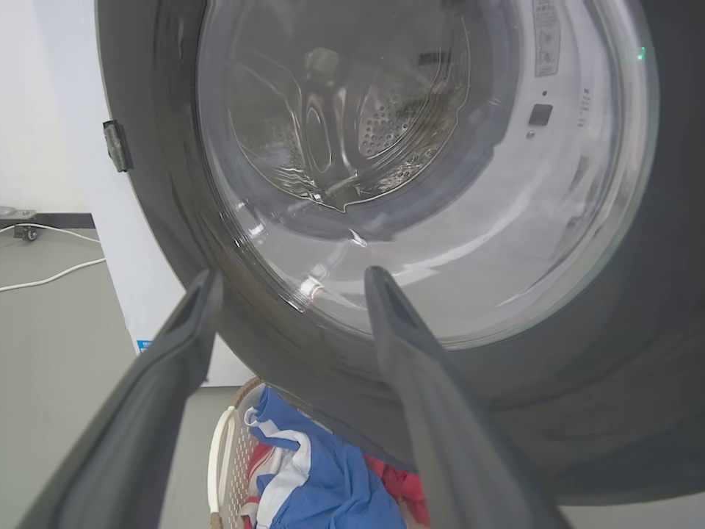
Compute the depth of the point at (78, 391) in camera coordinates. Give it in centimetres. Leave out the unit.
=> 57.8
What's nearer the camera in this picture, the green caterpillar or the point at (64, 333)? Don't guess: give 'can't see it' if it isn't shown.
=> can't see it
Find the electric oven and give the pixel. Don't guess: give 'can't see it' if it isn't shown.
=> can't see it
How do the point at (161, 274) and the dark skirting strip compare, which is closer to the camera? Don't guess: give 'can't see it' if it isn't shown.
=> point at (161, 274)
